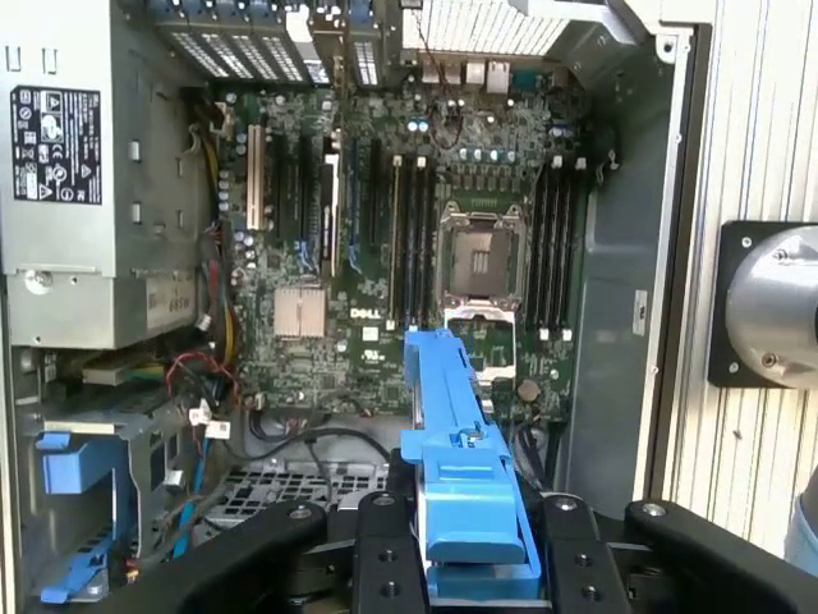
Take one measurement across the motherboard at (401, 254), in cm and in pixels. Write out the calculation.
Physical size ≈ 29.0 cm
Edges: (401, 86), (401, 413)
Size in the image = 413 - 86 = 327 px
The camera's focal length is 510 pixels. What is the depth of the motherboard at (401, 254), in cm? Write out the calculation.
Distance = focal length × physical size / size in the image = 510 × 29.0 / 327 = 45.2 cm
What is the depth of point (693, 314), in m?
0.49
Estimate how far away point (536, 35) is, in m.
0.35
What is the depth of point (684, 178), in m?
0.30
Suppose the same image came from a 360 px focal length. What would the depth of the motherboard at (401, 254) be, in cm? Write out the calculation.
Distance = focal length × physical size / size in the image = 360 × 29.0 / 327 = 31.9 cm
